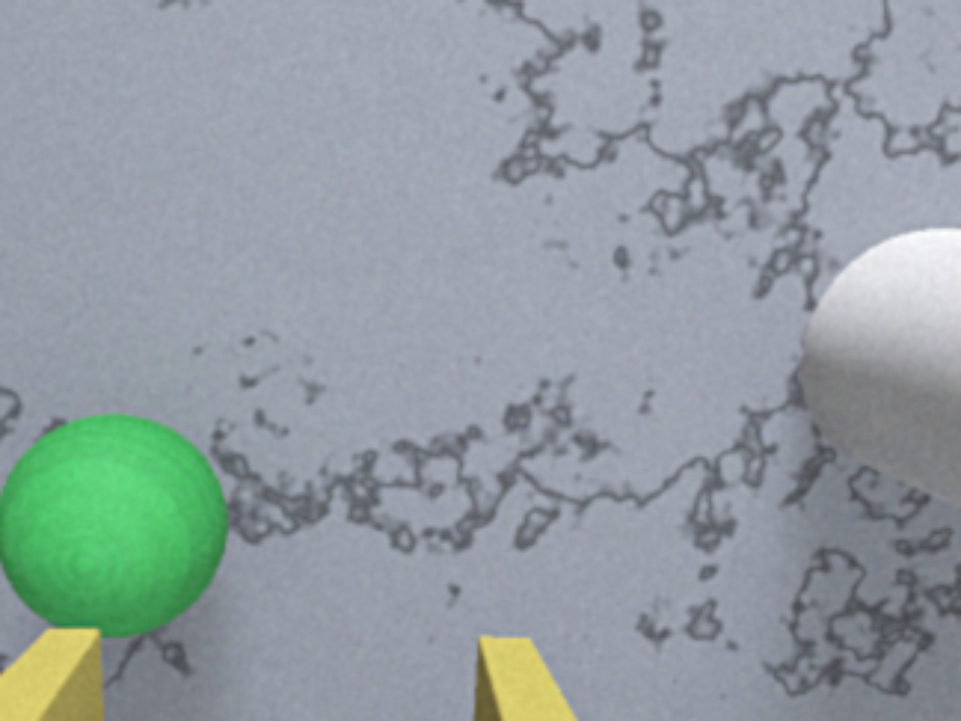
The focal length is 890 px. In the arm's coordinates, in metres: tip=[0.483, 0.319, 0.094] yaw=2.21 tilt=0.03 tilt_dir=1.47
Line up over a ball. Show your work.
Ball: at (111, 526)
Where the gripper would land: (317, 462)
Error right in the picture ≈ -0.052 m
Error up in the picture ≈ -0.001 m
Picture right, in the arm's axes = (cos(yaw), sin(yaw)) = (cos(2.21), sin(2.21)) = (-0.597, 0.803)
Picture up, in the arm's axes = (-sin(yaw), cos(yaw)) = (-0.803, -0.597)
Move = error right × picture right + error up × picture up = -0.052 × (-0.597, 0.803) + (-0.001) × (-0.803, -0.597) = (0.032, -0.041) m
Target = tip + move = (0.483, 0.319) + (0.032, -0.041) = (0.515, 0.278) m
Length of the move = √(0.032² + (-0.041)²) = 0.052 m
Lined up before moving (within 0.02 m)? 0.052 ≥ 0.02, so no
